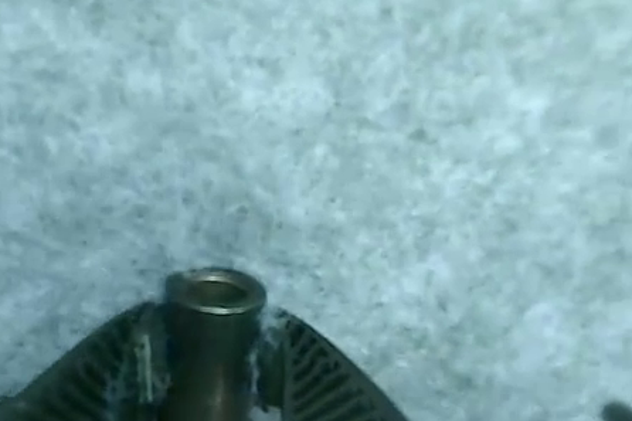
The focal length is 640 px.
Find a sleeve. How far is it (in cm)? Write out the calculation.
Position in the image: (211, 379)
Edge pixels: (168, 371), (255, 375)
Span in pixels = √((255 − 168)² + (375 − 371)²) = 87 px
Actual span ≈ 1.5 cm
Depth = focal length × actual span ÷ span in pixels = 640 × 1.5 ÷ 87 = 11.0 cm
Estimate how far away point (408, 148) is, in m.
0.110
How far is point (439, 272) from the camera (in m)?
0.116
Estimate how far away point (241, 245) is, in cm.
11.7
